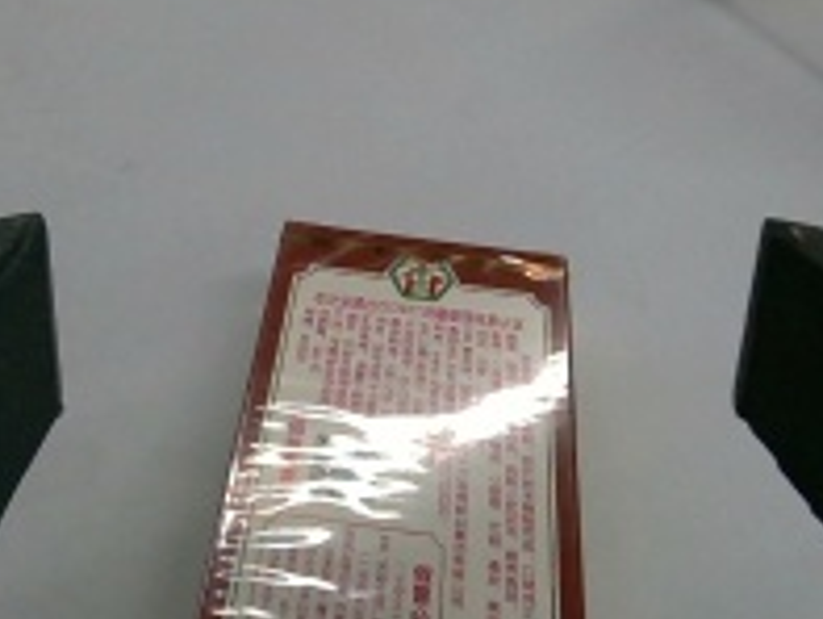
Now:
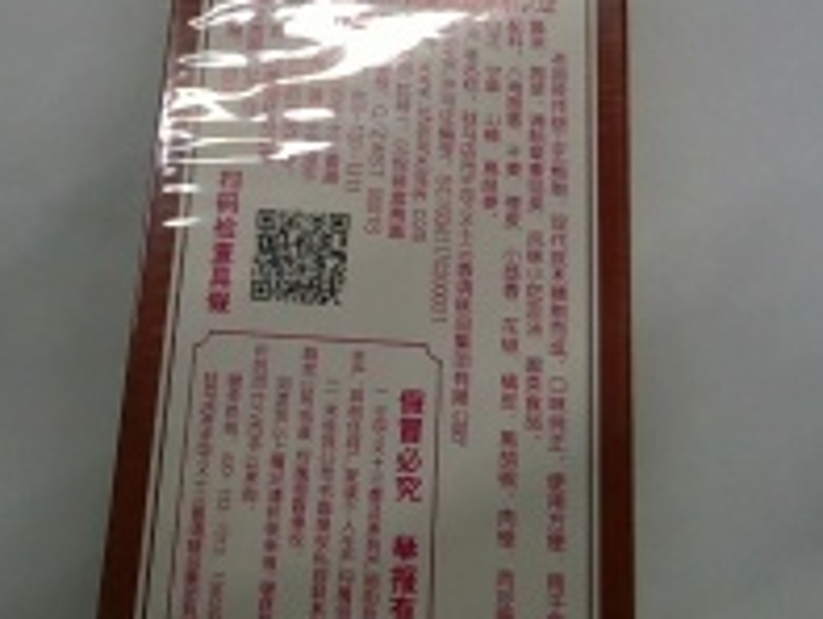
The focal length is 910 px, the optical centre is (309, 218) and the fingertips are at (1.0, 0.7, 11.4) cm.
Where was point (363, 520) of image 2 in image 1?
out of view
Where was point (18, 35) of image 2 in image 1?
[136, 328]
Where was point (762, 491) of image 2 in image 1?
out of view
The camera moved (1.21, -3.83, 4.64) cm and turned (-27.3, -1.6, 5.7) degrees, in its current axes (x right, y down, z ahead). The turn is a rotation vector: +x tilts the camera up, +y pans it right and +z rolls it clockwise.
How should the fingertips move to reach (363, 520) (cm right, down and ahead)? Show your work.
In image 1: out of view, so can't triangulate
Depth ≈ 10.1 cm
Right of the camera = (x - centre x) * depth / focal length = (363 - 309) * 10.1 / 910 = 0.6 cm
Down from the camera = (y - centre y) * depth / focal length = (520 - 218) * 10.1 / 910 = 3.4 cm
From the fingertips = (right, down, depth) - fingertips = (0.6, 3.4, 10.1) - (1.0, 0.7, 11.4) = (-0.4, 2.7, -1.3) cm
Between the fingers? no
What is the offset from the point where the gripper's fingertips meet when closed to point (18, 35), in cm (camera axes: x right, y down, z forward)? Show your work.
In image 1: (136, 328)
Lens distortion: small
With the camera's turn undone = (136, 328) rotated by (27.3, 1.6, -5.7) degrees = (144, -102)
Disparity in y = -102 - 35 = -137 px
Pixels from centre = -102 - 218 = -320 px
Depth = (focal length * move down - pixels from centre * move ahead) / disparity = (910 * (-3.83) - (-320) * 4.64) / (-137) = (-3485.3 - (-1484.8)) / (-137) = -2000.5 / (-137) = 14.6 cm
Right of the camera = (x - centre x) * depth / focal length = (18 - 309) * 14.6 / 910 = -4.7 cm
Down from the camera = (y - centre y) * depth / focal length = (35 - 218) * 14.6 / 910 = -2.9 cm
From the fingertips = (right, down, depth) - fingertips = (-4.7, -2.9, 14.6) - (1.0, 0.7, 11.4) = (-5.7, -3.6, 3.2) cm
Between the fingers? no
